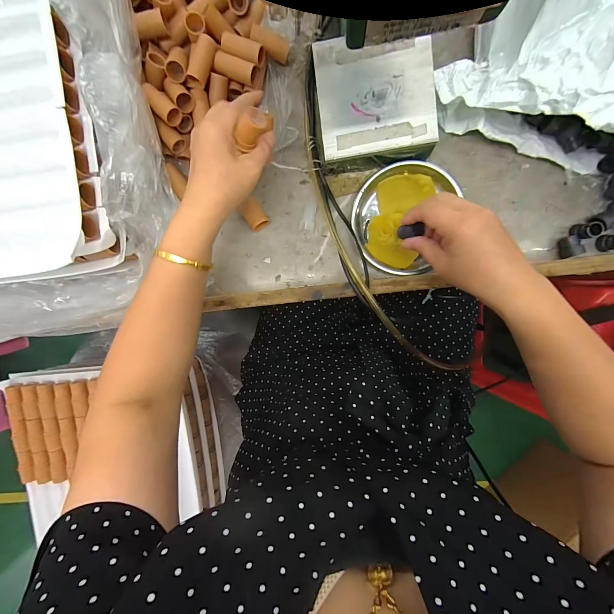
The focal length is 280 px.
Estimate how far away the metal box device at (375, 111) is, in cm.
31.9
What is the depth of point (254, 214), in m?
0.351
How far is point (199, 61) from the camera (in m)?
0.301
